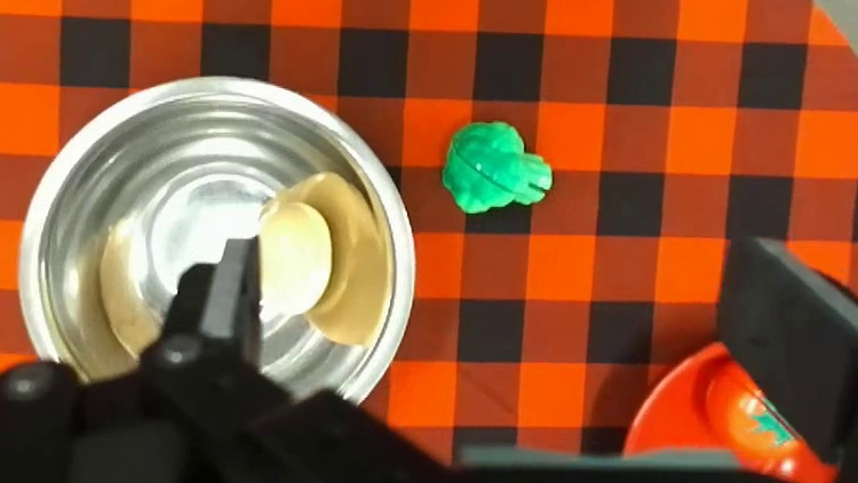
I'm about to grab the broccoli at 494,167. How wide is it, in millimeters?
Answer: 60
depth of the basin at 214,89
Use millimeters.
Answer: 430
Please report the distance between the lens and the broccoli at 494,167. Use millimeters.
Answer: 473
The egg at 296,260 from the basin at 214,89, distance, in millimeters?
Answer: 107
